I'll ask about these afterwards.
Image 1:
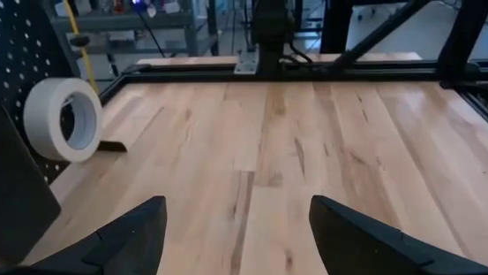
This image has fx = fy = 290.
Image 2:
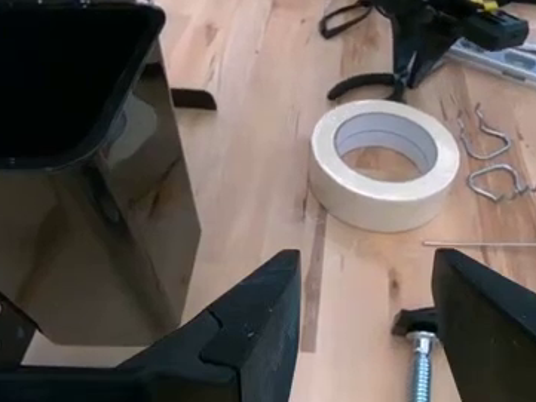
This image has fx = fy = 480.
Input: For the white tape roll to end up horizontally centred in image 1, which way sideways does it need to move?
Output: Right
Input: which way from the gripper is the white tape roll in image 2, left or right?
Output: Right
